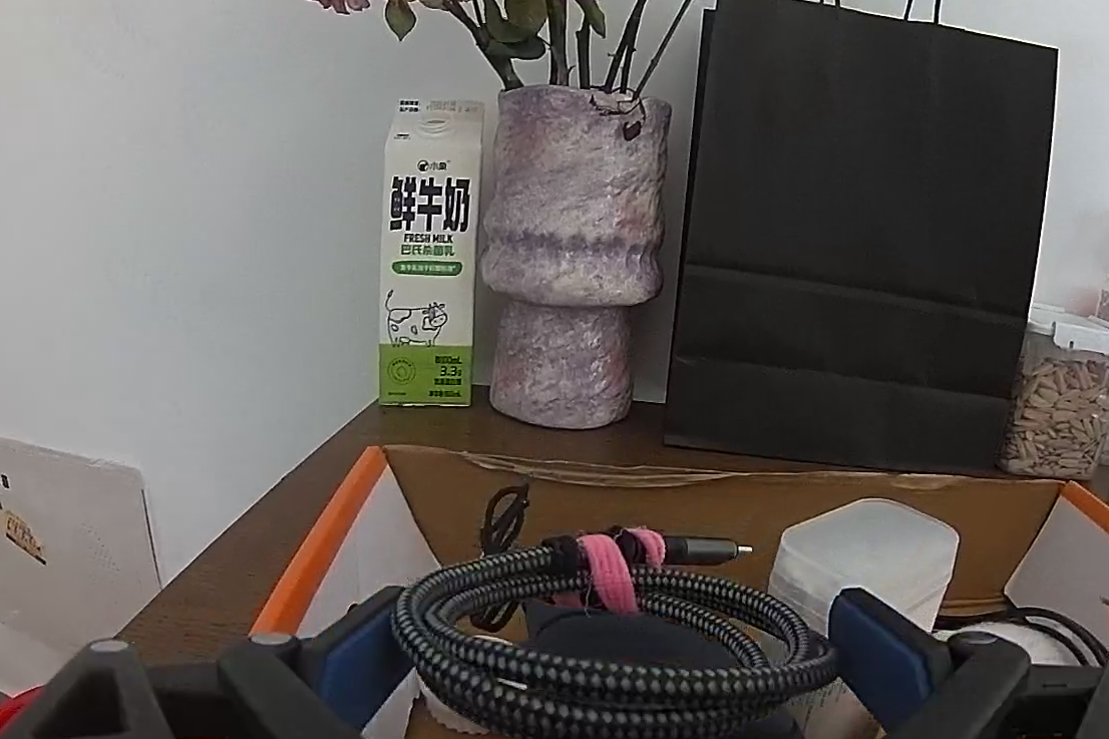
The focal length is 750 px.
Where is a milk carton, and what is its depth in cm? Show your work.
Position in the image: (430, 256)
Edge pixels: (381, 251), (476, 255)
Span in the image = sqrt((476 - 381)**2 + (255 - 251)**2) = 95 px
Real span ~ 7.2 cm
Distance from the camera = focal length * real span / span in the image = 750 * 7.2 / 95 = 56.8 cm
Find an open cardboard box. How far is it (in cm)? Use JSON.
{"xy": [734, 491], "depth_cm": 31.9}
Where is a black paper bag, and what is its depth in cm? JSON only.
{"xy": [864, 226], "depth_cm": 49.2}
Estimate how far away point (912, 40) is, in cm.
45.7
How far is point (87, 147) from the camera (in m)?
0.617
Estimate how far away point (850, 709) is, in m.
0.218
